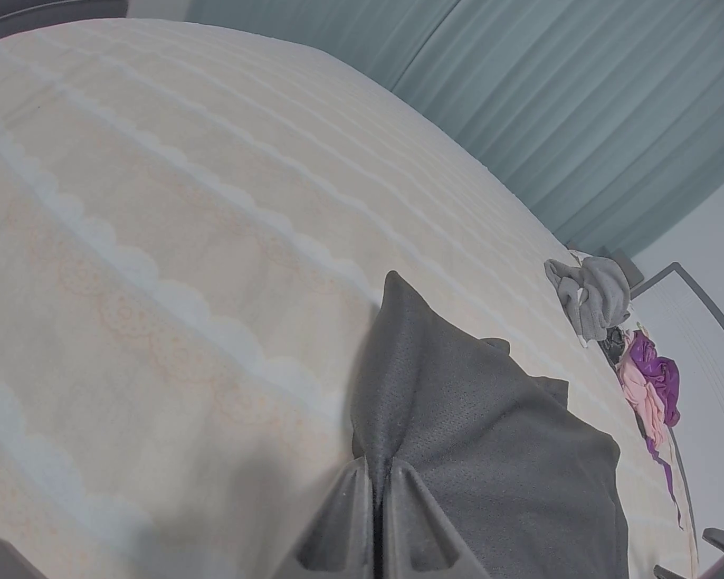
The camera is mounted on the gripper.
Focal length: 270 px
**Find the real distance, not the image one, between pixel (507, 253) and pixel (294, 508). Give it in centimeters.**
Roughly 42.3 centimeters.

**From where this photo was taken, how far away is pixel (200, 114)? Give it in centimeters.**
Estimated at 19.7 centimeters.

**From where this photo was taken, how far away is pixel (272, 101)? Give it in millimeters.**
Looks like 286 millimeters.

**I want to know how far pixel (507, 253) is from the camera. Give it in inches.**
It's about 15.4 inches away.

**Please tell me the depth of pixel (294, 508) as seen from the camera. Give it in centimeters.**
Close to 7.4 centimeters.

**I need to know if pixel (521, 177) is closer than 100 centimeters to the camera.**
no

